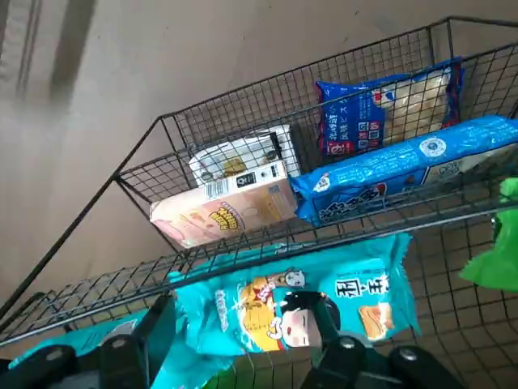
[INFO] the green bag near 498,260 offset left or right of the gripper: right 12 centimetres
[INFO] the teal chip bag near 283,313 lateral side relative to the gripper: right
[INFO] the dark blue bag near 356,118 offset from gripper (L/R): right 14 centimetres
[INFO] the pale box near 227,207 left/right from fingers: left 3 centimetres
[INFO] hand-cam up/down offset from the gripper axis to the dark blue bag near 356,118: up 13 centimetres
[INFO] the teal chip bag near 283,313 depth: 15 centimetres
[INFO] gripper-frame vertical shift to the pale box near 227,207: up 2 centimetres
